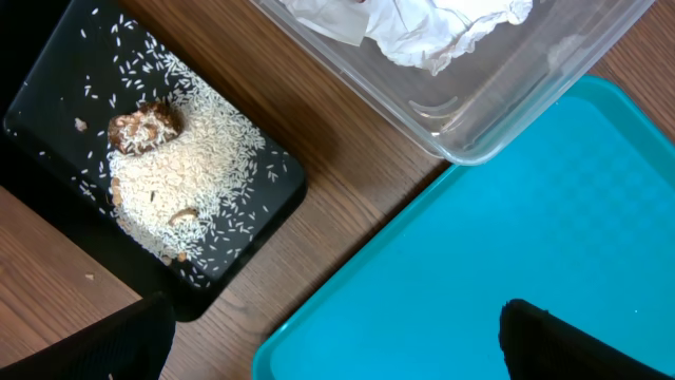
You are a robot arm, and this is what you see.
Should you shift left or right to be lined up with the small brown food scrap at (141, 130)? left
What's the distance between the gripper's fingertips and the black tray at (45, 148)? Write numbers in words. thirty-six centimetres
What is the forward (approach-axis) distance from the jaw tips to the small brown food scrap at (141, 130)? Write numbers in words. twenty-one centimetres
